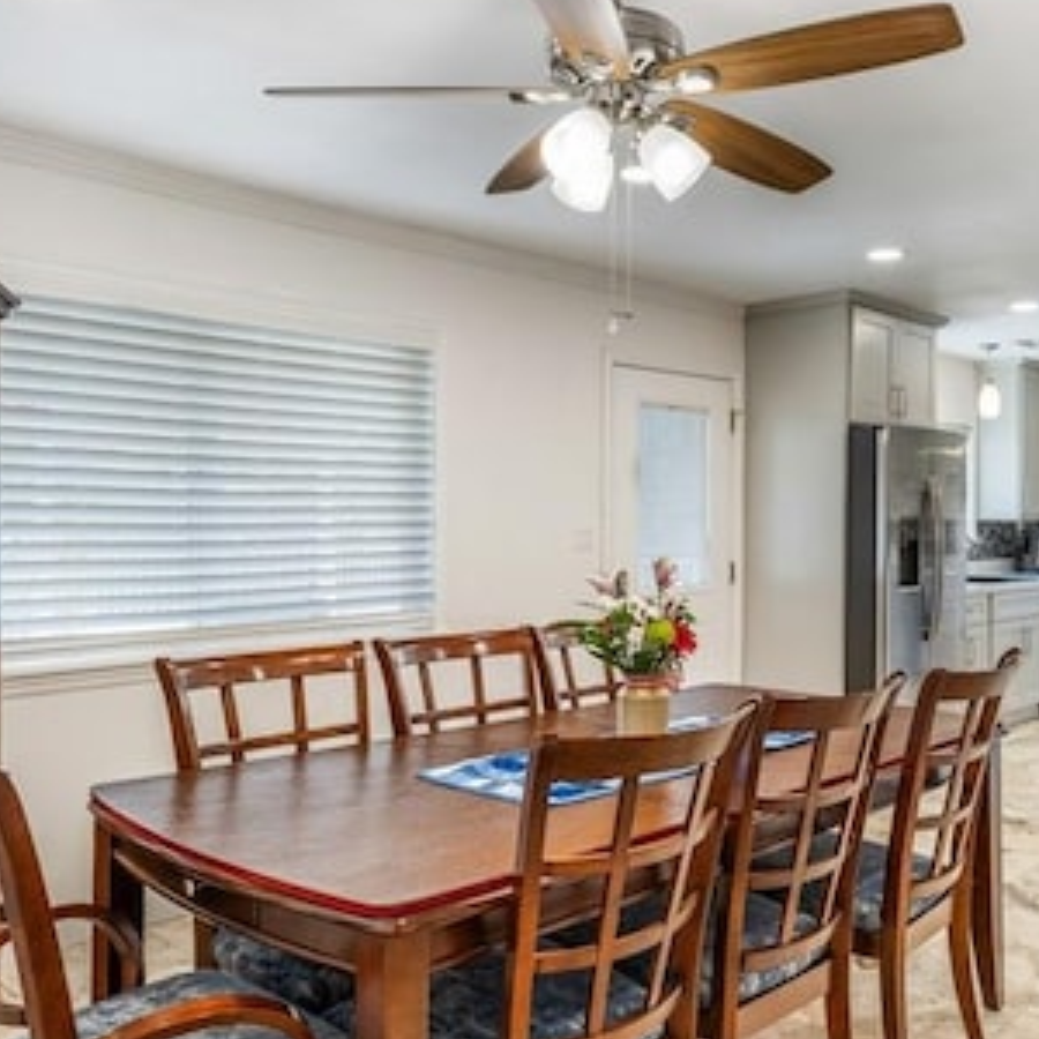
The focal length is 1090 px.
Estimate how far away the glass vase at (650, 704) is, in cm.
254.3
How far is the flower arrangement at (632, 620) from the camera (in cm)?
252.5
